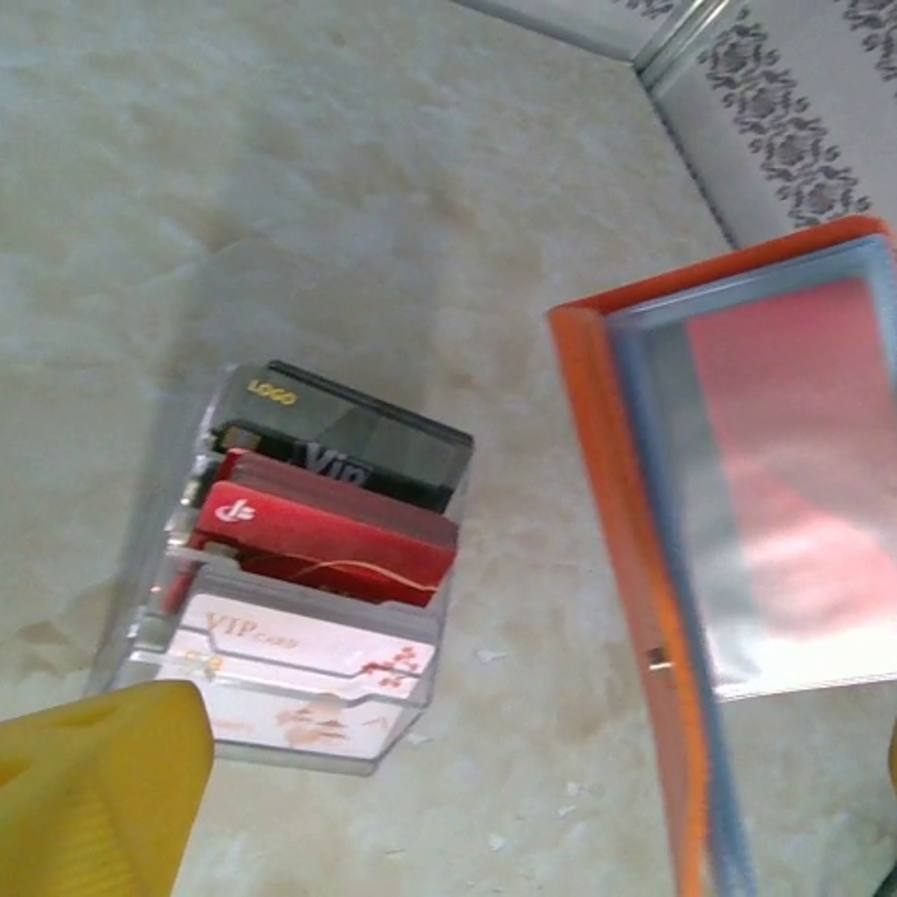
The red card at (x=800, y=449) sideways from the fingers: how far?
Right: 5.0 cm.

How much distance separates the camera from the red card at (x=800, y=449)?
14.7 cm.

